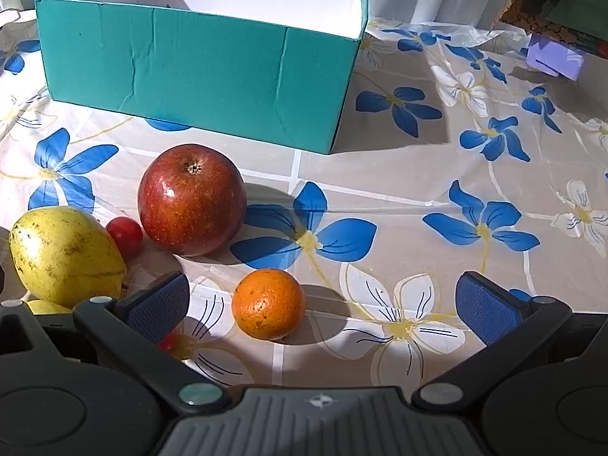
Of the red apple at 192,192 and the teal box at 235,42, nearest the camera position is the red apple.
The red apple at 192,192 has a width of 6.8 cm.
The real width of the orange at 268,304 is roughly 4.0 cm.
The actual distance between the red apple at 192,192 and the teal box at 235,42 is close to 12.4 cm.
